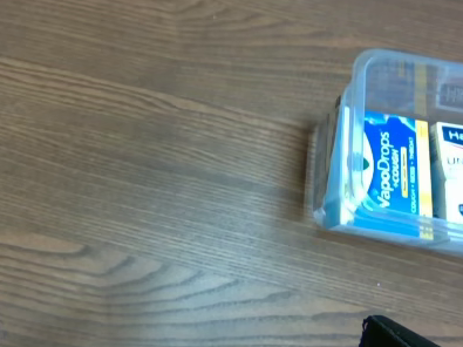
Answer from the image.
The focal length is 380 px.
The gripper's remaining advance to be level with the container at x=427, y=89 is 25.3 cm.
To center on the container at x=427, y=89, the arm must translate right.
